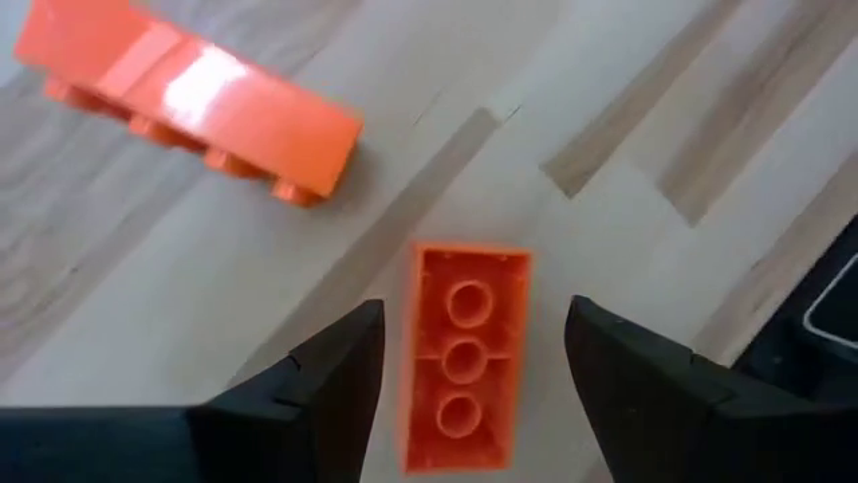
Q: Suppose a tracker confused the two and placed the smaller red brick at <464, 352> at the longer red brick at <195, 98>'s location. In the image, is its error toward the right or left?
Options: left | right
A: left
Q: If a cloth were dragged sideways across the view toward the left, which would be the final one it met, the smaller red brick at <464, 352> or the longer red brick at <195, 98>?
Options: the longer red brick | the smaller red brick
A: the longer red brick
